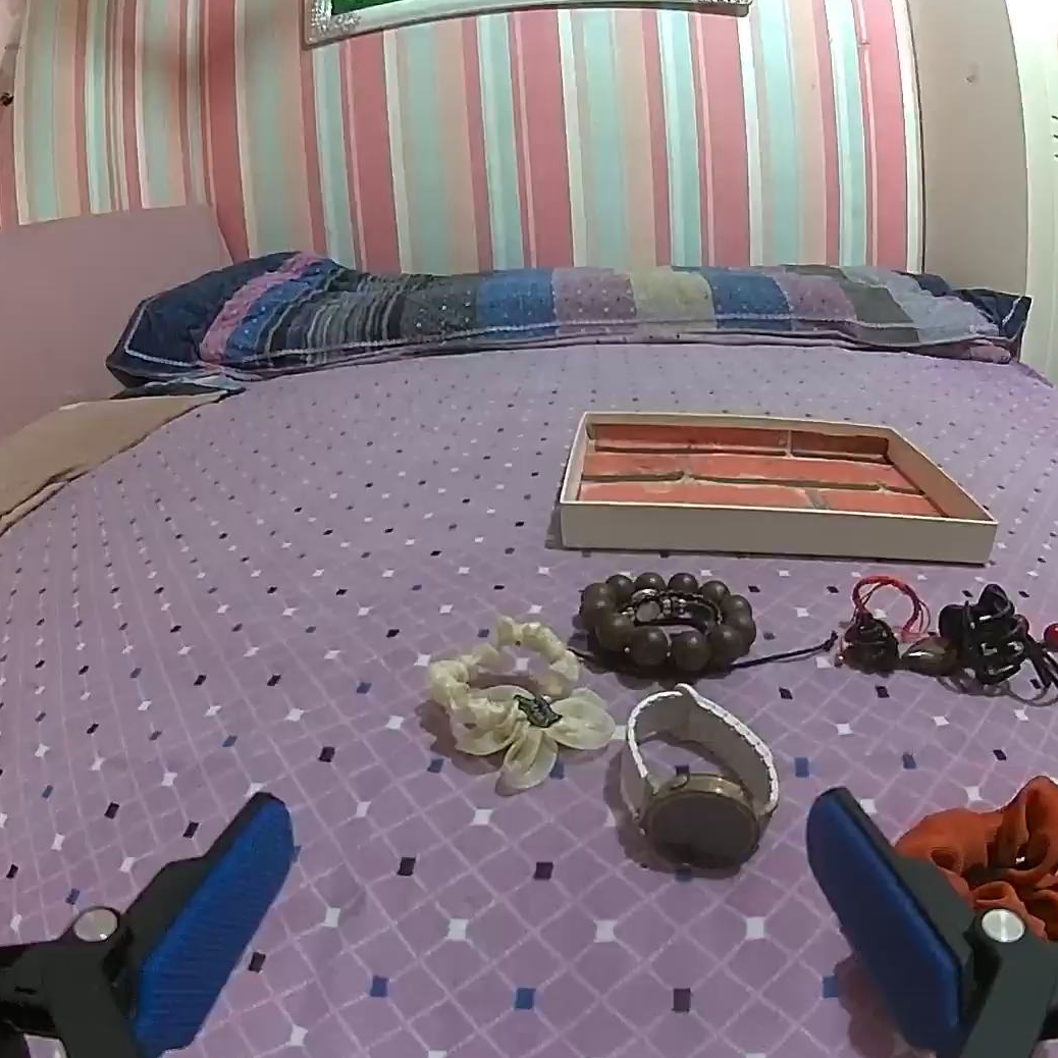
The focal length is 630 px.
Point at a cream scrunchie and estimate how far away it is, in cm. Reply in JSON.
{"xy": [520, 720], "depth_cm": 26.7}
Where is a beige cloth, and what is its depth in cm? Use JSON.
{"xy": [15, 470], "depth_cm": 72.8}
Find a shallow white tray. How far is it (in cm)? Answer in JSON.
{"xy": [770, 536], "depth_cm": 41.1}
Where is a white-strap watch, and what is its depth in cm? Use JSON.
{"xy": [698, 786], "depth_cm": 20.7}
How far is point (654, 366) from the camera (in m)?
0.983
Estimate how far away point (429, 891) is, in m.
0.215
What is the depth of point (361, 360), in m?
1.216
